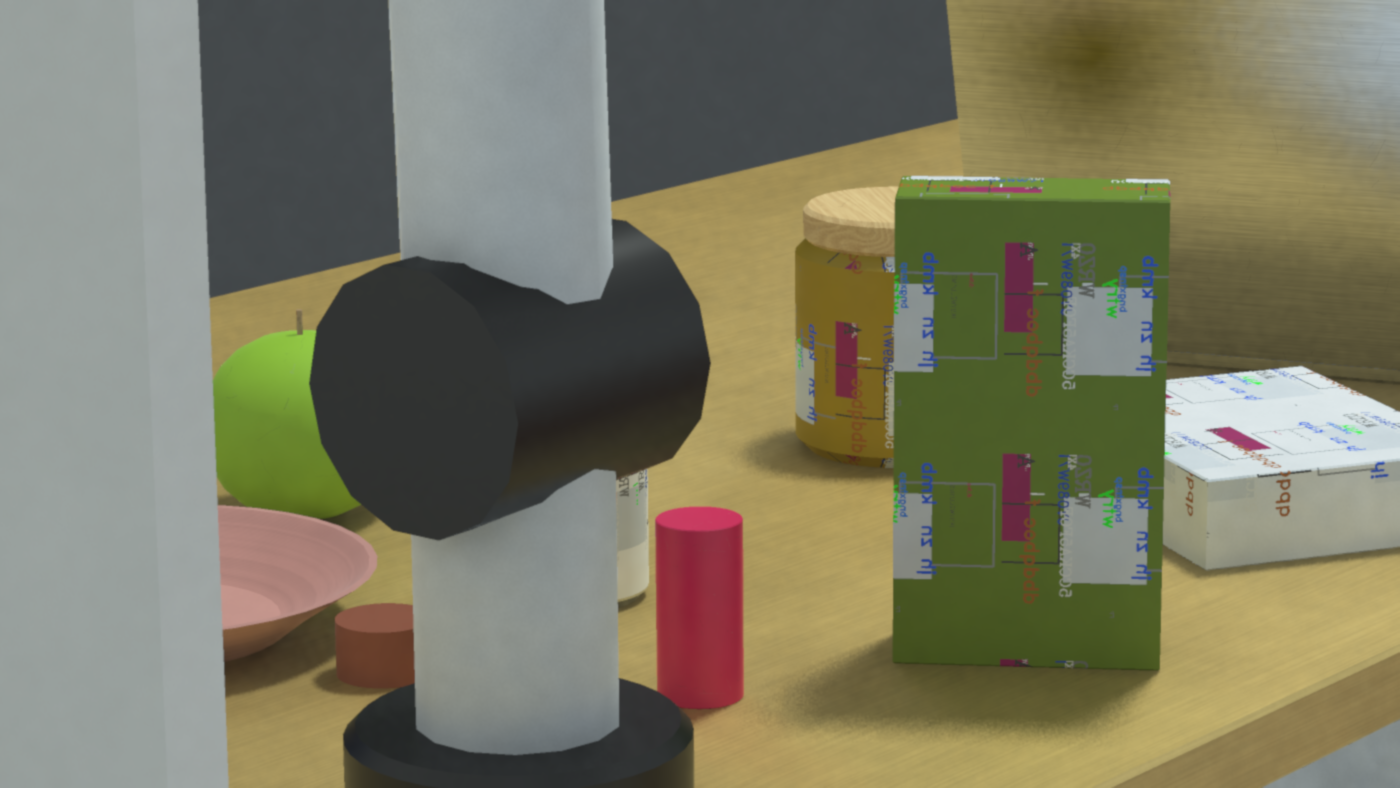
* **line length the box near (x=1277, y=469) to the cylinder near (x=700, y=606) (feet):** 0.9
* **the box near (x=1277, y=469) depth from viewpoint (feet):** 5.1
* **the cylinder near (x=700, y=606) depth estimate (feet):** 4.5
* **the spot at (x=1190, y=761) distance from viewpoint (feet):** 4.4
